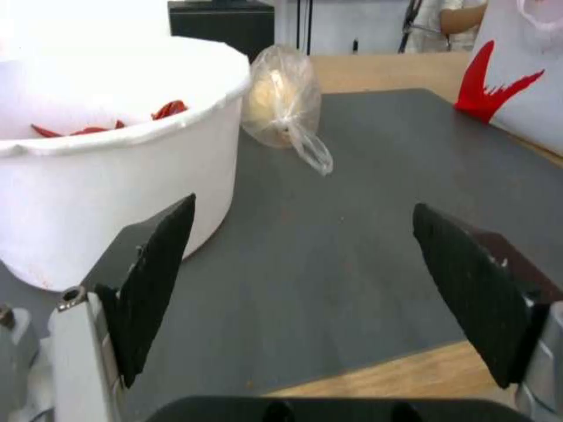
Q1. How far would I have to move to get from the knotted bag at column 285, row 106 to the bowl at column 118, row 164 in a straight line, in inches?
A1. I'd say 8.7 inches.

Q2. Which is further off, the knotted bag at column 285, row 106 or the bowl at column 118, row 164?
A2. The knotted bag is further.

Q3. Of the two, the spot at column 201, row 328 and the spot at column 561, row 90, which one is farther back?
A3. I'd go with the spot at column 561, row 90.

